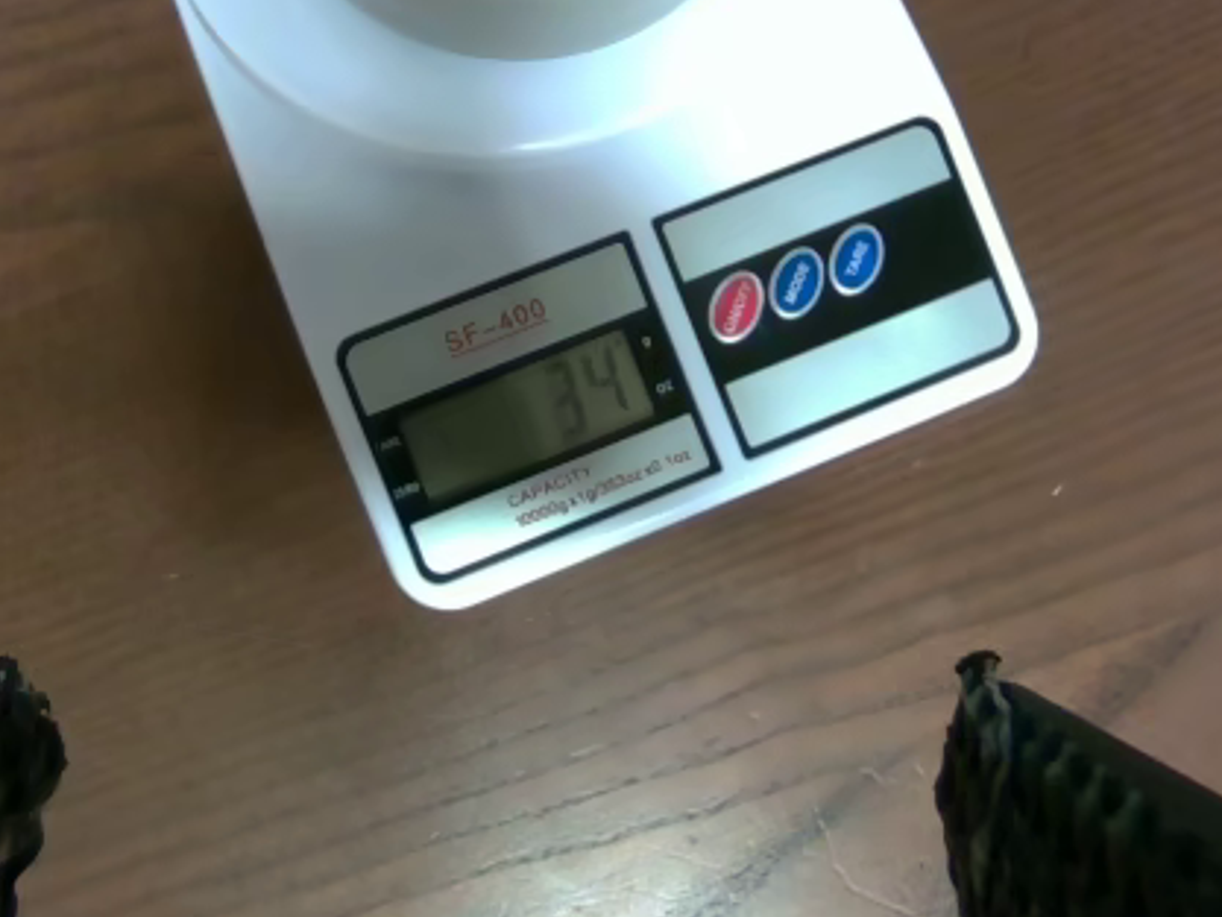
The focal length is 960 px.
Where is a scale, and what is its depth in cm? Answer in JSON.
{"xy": [646, 265], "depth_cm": 20.6}
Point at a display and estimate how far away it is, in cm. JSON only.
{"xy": [567, 399], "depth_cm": 20.4}
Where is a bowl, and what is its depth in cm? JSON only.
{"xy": [520, 21], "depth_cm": 17.2}
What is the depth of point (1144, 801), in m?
0.07
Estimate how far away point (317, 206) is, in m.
0.20
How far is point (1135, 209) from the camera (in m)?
0.23
